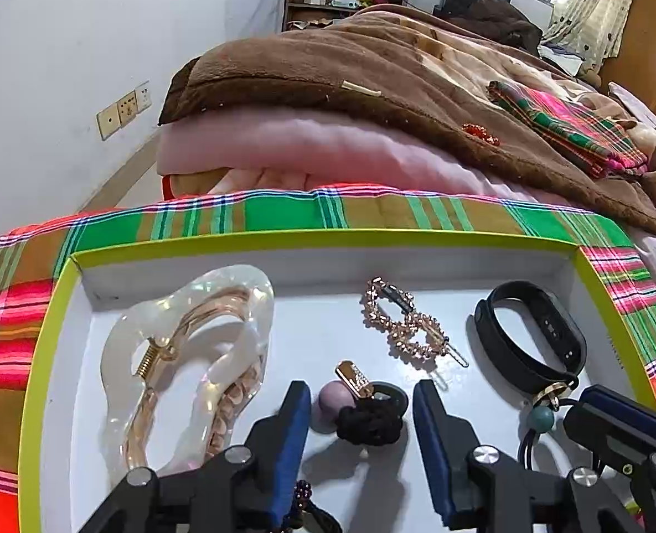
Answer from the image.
When you look at this photo, can you tell me which of the two, the brown fleece blanket @ [365, 71] or the surface at [563, 218], is positioned farther away from the camera that took it?
brown fleece blanket @ [365, 71]

How far away does the surface at [208, 296] sit from the point where this was shot in centimeters? Just the number.
11.6

Tell me the distance from the camera to the surface at [365, 45]. [centimeters] Just the number.
43.4

Straight-line distance, the black scrunchie @ [371, 420] to the surface at [563, 218] in centimeters? Just the number.
25.1

